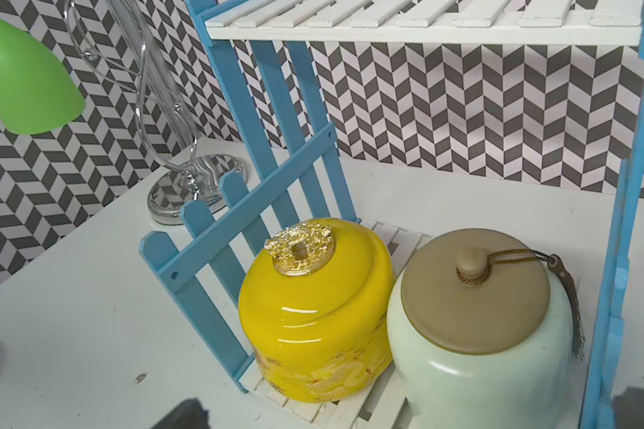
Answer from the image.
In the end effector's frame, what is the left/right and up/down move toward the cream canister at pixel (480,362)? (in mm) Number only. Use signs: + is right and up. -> [52, -113]
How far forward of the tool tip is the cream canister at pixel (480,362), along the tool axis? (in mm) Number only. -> 108
